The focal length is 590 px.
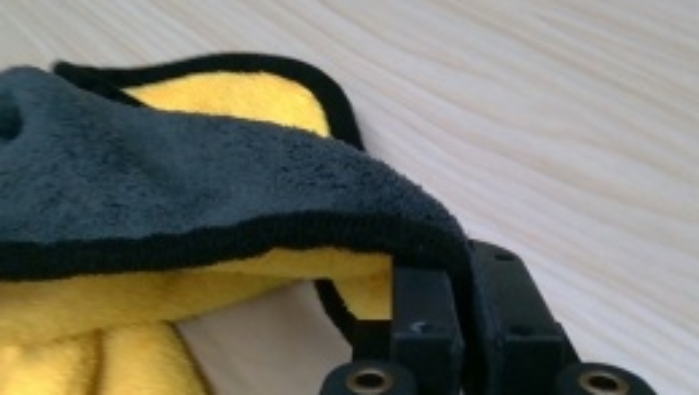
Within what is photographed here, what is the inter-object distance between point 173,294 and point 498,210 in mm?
110

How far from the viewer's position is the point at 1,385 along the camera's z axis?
0.573 feet

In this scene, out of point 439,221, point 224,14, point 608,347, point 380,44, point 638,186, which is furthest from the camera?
point 224,14

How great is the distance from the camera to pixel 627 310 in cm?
17.2

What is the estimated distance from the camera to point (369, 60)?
25.8 cm

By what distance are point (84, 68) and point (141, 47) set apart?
0.087 feet

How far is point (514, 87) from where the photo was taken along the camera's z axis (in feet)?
0.784

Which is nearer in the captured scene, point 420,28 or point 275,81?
point 275,81

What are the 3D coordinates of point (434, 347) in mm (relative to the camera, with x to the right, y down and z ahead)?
(11, 19, 73)

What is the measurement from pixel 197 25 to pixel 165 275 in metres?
0.152

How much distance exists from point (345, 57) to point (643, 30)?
13.2 centimetres

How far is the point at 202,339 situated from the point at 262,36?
150 millimetres

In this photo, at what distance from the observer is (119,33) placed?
0.287 m

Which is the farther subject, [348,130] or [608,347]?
[348,130]

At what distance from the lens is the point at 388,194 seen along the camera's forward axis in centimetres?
10.5

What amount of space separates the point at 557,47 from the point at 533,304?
202 millimetres

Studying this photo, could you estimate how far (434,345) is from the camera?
73 millimetres

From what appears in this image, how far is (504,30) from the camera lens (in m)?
0.263

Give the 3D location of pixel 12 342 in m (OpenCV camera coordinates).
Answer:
(-0.098, 0.043, 0.174)

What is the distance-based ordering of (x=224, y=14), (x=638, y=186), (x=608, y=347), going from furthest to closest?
1. (x=224, y=14)
2. (x=638, y=186)
3. (x=608, y=347)

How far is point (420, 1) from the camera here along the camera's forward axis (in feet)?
0.926

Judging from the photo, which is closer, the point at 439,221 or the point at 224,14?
the point at 439,221

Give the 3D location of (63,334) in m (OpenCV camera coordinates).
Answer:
(-0.084, 0.041, 0.176)
